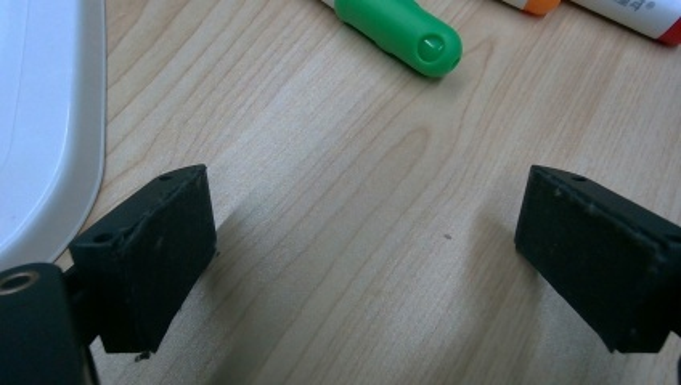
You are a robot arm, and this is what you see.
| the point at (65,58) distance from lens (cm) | 11.2 |
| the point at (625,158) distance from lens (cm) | 10.9 |
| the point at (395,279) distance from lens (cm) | 9.4 |
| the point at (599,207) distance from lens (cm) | 6.2 |
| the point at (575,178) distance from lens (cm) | 7.4 |
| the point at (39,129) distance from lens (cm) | 10.1 |
